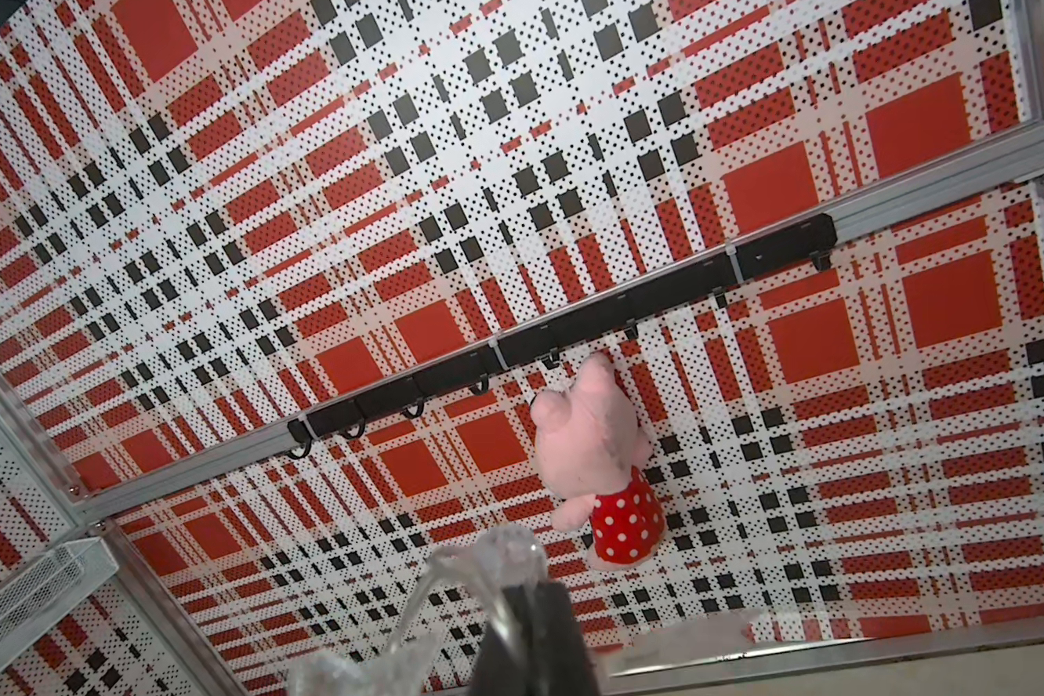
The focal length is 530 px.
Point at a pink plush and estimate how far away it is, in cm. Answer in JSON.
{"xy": [592, 439], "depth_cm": 49.0}
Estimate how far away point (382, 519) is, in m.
0.718
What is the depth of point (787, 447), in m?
0.564
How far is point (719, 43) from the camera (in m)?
0.430
